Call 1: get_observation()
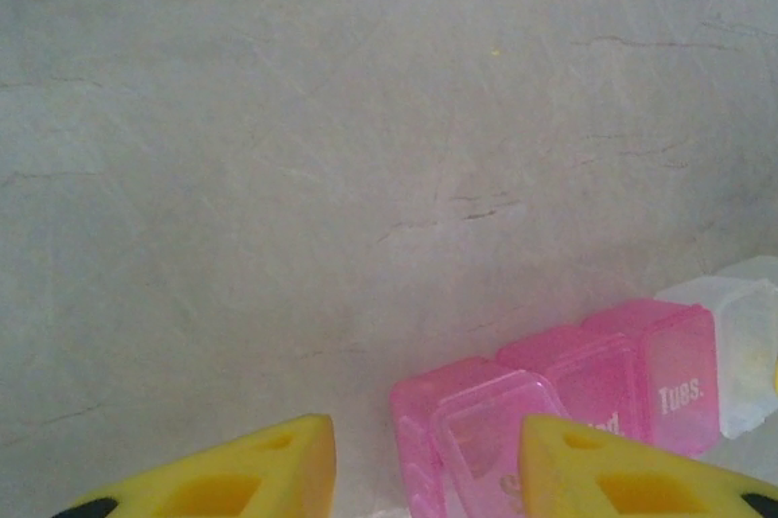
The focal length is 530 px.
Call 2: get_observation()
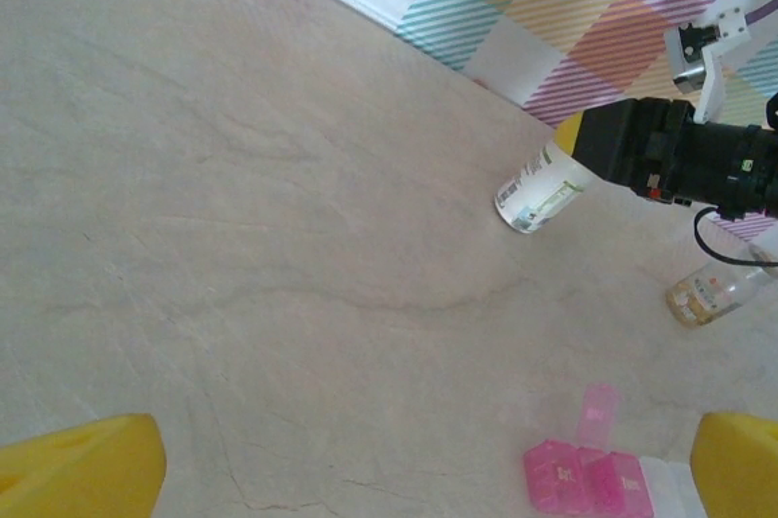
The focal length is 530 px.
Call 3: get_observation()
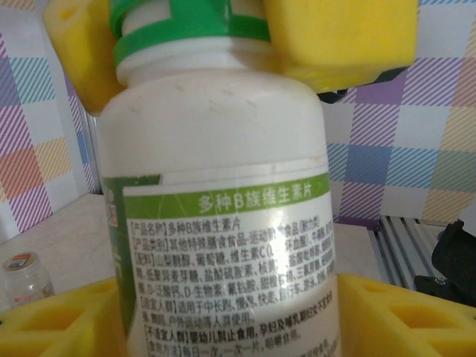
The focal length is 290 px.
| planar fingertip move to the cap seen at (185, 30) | left 0.9 centimetres, up 7.3 centimetres |
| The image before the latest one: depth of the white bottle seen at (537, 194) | 44.0 centimetres |
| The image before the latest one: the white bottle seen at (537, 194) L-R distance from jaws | right 9.5 centimetres |
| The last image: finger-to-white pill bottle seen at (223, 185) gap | 5.5 centimetres |
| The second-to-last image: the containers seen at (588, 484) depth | 32.8 centimetres |
